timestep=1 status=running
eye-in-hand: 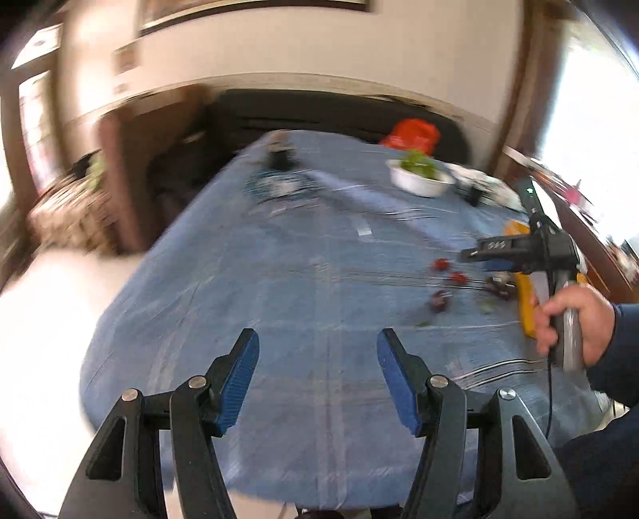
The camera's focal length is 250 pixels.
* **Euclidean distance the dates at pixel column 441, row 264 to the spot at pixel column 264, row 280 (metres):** 0.259
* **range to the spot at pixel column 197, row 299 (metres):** 0.257
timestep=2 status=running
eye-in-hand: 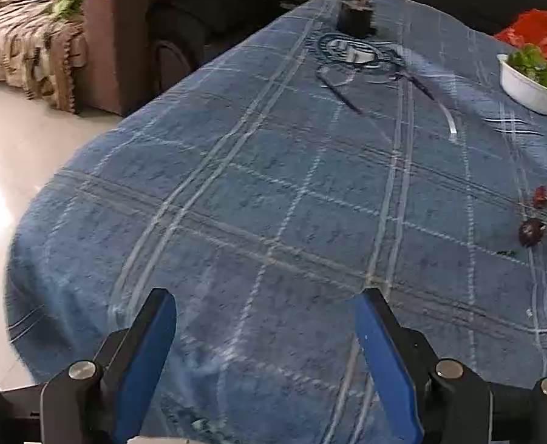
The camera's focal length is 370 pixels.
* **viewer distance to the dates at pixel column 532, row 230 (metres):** 0.294
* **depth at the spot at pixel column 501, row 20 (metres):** 1.228
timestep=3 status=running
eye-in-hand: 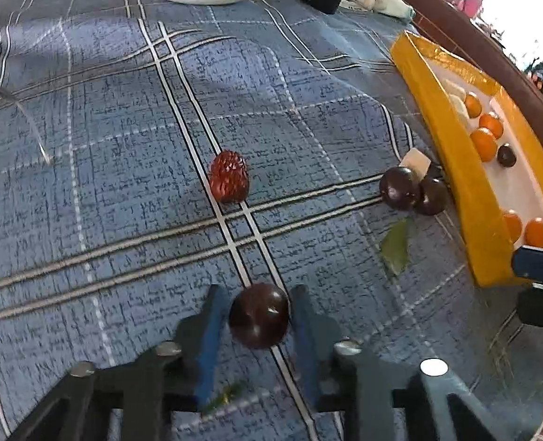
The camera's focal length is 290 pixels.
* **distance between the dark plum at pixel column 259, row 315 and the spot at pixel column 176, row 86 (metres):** 0.165
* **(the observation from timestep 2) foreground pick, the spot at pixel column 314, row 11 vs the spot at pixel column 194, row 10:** spot at pixel column 314, row 11
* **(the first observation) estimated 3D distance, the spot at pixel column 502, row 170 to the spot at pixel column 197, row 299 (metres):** 1.896
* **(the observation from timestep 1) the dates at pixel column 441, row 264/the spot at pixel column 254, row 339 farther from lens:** dates at pixel column 441, row 264
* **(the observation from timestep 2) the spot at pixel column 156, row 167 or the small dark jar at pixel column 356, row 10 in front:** spot at pixel column 156, row 167
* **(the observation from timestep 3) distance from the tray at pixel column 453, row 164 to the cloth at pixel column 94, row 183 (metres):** 0.265
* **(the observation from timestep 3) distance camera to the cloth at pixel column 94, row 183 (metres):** 0.133
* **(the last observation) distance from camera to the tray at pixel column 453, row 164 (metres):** 0.210
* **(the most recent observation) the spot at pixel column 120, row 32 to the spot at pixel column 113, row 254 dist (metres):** 0.179
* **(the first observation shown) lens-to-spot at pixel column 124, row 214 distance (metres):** 1.059
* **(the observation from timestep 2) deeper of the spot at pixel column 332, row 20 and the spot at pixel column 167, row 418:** spot at pixel column 332, row 20
